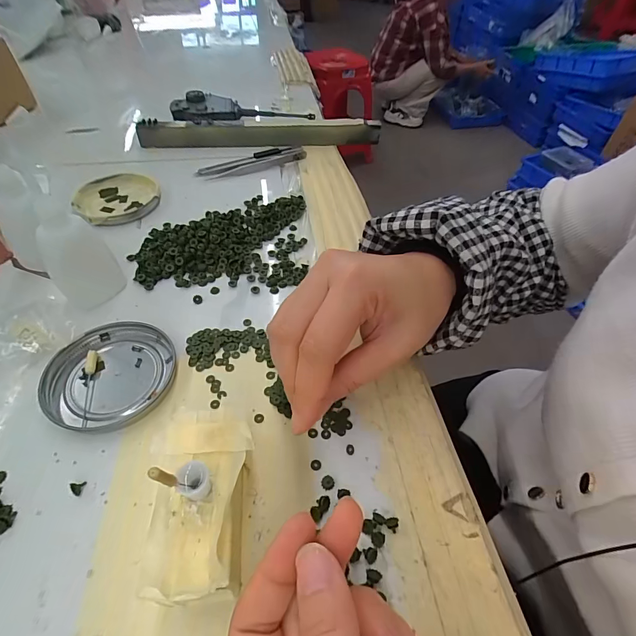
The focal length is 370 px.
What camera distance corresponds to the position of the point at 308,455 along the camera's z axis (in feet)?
0.700

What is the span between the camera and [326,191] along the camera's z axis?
1.272ft

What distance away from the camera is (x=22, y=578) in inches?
6.77

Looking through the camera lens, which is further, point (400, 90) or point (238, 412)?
point (400, 90)

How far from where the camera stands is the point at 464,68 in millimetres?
2232

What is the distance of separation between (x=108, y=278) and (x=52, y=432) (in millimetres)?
115

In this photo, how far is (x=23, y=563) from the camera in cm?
17.6

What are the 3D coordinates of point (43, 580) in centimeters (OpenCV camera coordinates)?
(-12.9, 12.3, 17.2)

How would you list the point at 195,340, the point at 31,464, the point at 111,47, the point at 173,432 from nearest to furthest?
the point at 173,432, the point at 31,464, the point at 195,340, the point at 111,47

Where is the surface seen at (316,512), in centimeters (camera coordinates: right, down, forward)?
(-0.1, 10.1, 19.1)

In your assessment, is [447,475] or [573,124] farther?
[573,124]

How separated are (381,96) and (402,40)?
305mm

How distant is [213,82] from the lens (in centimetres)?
102.9

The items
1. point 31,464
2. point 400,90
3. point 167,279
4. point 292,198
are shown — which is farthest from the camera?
point 400,90

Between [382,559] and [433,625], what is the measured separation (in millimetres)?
32

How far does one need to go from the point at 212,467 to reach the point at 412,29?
2.721 metres

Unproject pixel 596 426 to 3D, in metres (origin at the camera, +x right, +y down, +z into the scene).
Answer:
(0.146, 0.057, 0.192)

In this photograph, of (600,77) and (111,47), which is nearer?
(111,47)

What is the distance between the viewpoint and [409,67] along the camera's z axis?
2.302 m

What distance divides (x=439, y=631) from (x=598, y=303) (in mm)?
202

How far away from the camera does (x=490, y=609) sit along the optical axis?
0.554 feet

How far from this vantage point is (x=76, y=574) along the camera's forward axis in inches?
6.83

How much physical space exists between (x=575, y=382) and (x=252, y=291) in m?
0.228
